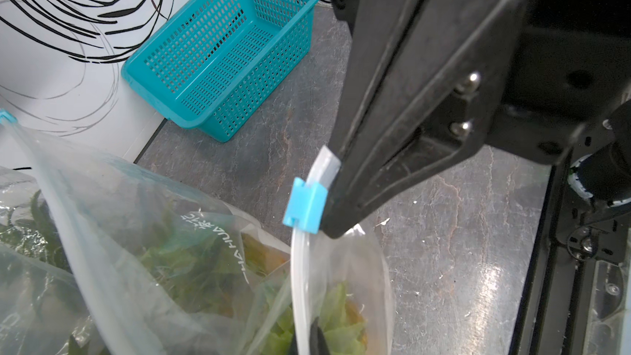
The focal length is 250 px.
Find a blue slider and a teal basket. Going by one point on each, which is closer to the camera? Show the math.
Blue slider: pixel (307, 198), depth ≈ 7.6 cm
Teal basket: pixel (209, 66), depth ≈ 58.9 cm
Comparison: 7.6 < 58.9
Closer to the camera: blue slider
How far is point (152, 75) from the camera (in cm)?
52.0
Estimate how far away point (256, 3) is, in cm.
57.9
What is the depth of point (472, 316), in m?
0.319
